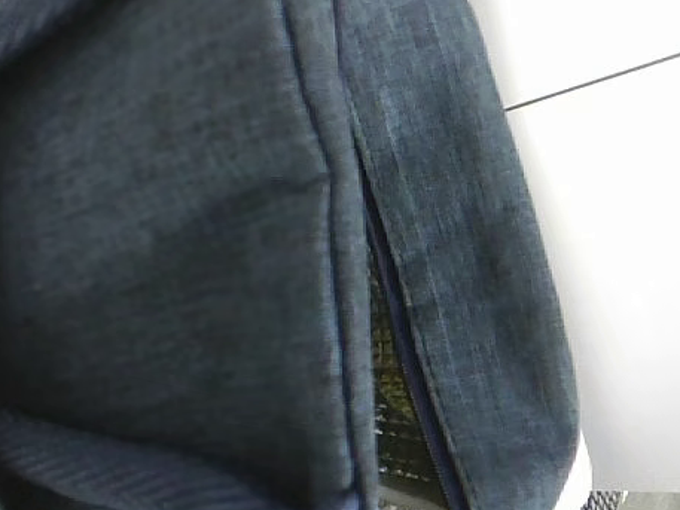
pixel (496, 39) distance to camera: 72.4 cm.
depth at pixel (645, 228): 69.4 cm.
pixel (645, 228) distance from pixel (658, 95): 12.0 cm.
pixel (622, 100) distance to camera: 68.0 cm.
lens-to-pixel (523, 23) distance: 70.6 cm.
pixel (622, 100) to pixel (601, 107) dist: 1.9 cm.
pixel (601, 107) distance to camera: 69.0 cm.
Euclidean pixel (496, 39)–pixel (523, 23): 2.9 cm.
